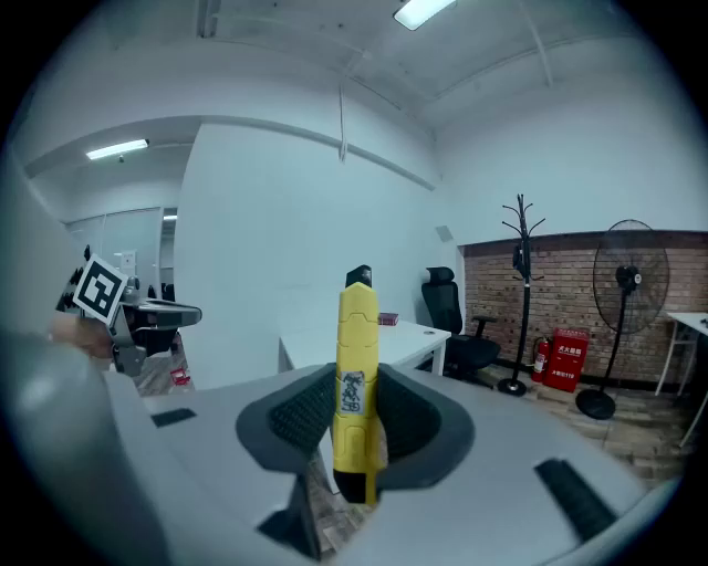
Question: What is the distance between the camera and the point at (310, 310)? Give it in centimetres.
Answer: 108.0

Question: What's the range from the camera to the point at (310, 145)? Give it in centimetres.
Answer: 103.9

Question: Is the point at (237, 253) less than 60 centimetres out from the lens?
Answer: No

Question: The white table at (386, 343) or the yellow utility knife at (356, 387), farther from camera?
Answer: white table

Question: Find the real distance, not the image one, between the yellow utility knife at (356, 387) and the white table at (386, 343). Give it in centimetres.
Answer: 77.7

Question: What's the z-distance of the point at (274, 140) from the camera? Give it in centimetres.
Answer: 89.8

